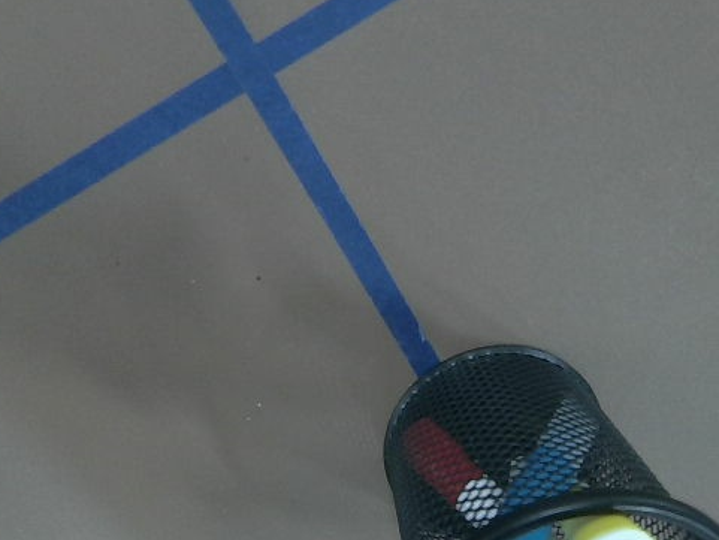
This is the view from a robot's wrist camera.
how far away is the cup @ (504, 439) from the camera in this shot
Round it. It's about 19 cm away.
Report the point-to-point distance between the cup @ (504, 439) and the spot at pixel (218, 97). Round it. 13 cm
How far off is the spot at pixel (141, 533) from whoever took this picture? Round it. 26 cm or so.
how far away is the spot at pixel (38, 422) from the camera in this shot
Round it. The spot at pixel (38, 422) sits about 24 cm away.
